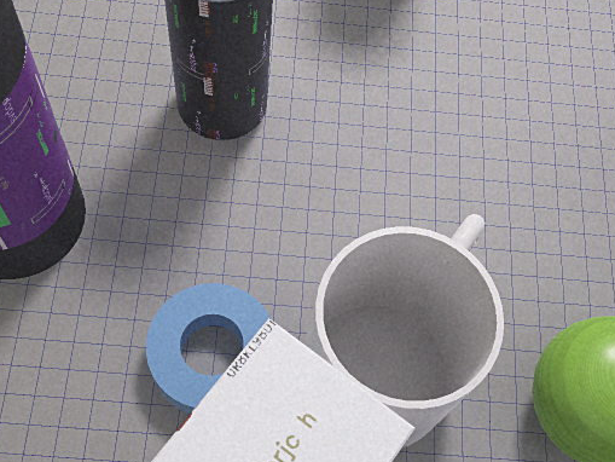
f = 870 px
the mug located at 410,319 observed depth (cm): 46.8
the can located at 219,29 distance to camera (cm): 40.8
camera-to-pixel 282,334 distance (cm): 28.7
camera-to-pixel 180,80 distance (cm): 46.5
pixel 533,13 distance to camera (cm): 56.3
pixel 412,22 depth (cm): 55.3
